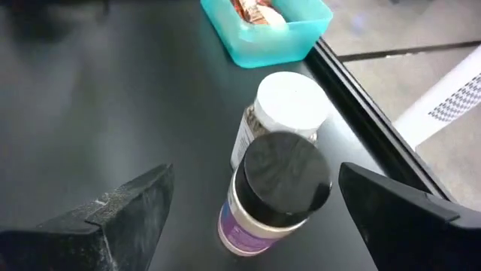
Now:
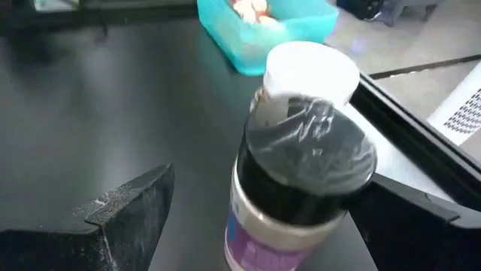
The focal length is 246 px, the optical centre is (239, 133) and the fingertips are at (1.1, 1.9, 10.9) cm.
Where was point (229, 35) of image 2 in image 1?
[229, 27]
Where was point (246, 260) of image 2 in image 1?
[232, 236]
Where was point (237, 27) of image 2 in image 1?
[237, 24]
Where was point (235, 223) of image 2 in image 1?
[228, 210]
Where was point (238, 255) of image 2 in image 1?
[226, 232]
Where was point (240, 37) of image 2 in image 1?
[240, 34]
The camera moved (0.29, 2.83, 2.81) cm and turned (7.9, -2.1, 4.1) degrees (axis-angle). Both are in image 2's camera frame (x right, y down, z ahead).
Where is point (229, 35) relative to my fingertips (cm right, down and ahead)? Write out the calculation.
In image 1: (229, 27)
Lens distortion: small
Without the rotation = (229, 27) rotated by (-7.9, 2.1, -4.1) degrees = (232, 66)
Parallax in y = 66 − 35 = 31 px
Pixels from centre = 66 − 133 = -67 px
Depth = (focal length × move down − pixels from centre × move ahead) ÷ parallax = (246 × 2.83 − (-67) × 2.81) ÷ 31 = (696.18 − (-188.27)) ÷ 31 = 884.45 ÷ 31 = 28.5 cm
Right of the camera = (x − centre x) × depth ÷ focal length = (229 − 239) × 28.5 ÷ 246 = -1.2 cm
Down from the camera = (y − centre y) × depth ÷ focal length = (35 − 133) × 28.5 ÷ 246 = -11.4 cm
From the fingertips = (right, down, depth) − fingertips = (-1.2, -11.4, 28.5) − (1.1, 1.9, 10.9) = (-2.3, -13.3, 17.6) cm
Between the fingers? no
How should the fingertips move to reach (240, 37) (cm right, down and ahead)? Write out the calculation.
In image 1: (240, 34)
Lens distortion: small
Without the rotation = (240, 34) rotated by (-7.9, 2.1, -4.1) degrees = (243, 71)
Parallax in y = 71 − 37 = 34 px
Pixels from centre = 71 − 133 = -62 px
Depth = (focal length × move down − pixels from centre × move ahead) ÷ parallax = (246 × 2.83 − (-62) × 2.81) ÷ 34 = (696.18 − (-174.22)) ÷ 34 = 870.4 ÷ 34 = 25.6 cm
Right of the camera = (x − centre x) × depth ÷ focal length = (240 − 239) × 25.6 ÷ 246 = 0.1 cm
Down from the camera = (y − centre y) × depth ÷ focal length = (37 − 133) × 25.6 ÷ 246 = -10.0 cm
From the fingertips = (right, down, depth) − fingertips = (0.1, -10.0, 25.6) − (1.1, 1.9, 10.9) = (-1.0, -11.9, 14.7) cm
Between the fingers? no
